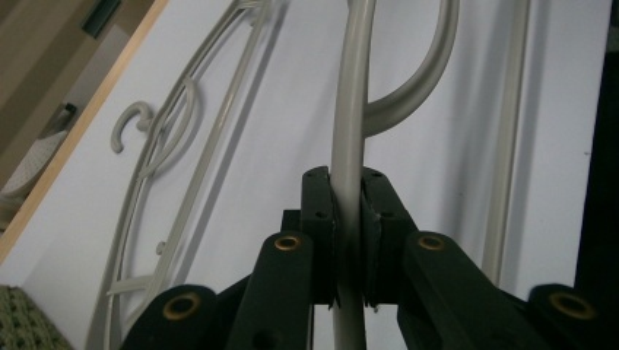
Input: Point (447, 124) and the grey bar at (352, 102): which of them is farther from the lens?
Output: point (447, 124)
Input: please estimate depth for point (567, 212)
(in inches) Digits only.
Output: 6.0
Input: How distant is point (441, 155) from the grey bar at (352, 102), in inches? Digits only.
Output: 4.8
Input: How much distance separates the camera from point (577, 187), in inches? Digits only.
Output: 6.1
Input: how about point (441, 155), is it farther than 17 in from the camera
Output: no
